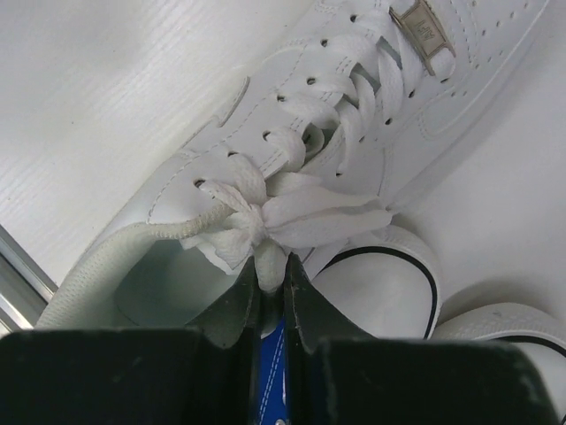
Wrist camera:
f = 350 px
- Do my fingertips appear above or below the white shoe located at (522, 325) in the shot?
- Above.
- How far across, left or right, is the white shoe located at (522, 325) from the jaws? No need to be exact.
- Right 13cm.
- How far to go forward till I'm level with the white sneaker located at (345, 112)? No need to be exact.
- About 2cm.
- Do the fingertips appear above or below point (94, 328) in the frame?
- Above.
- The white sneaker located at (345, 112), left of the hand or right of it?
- Right.
